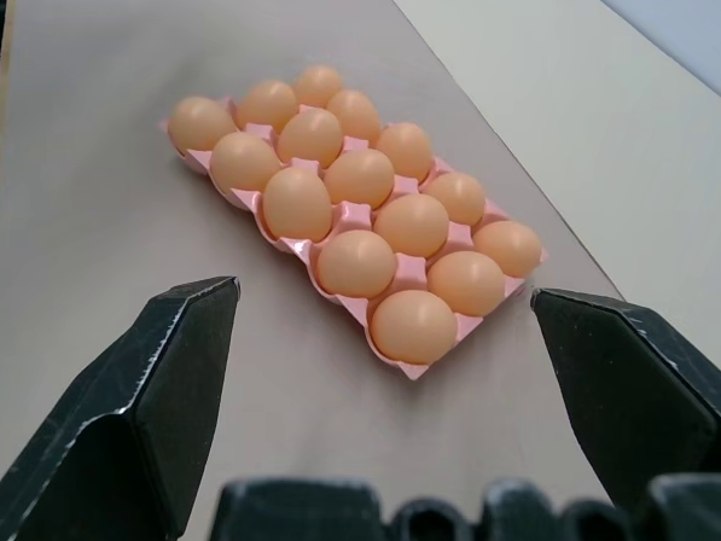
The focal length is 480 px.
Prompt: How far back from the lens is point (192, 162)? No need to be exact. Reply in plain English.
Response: Point (192, 162) has a depth from the camera of 29 cm.

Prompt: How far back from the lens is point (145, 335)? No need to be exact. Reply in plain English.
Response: Point (145, 335) has a depth from the camera of 7 cm.

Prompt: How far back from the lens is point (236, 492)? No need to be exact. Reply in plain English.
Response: Point (236, 492) has a depth from the camera of 5 cm.

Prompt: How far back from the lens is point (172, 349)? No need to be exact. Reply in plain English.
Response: Point (172, 349) has a depth from the camera of 7 cm.

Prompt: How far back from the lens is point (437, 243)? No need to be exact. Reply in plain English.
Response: Point (437, 243) has a depth from the camera of 28 cm.

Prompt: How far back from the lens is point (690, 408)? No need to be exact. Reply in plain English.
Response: Point (690, 408) has a depth from the camera of 6 cm.

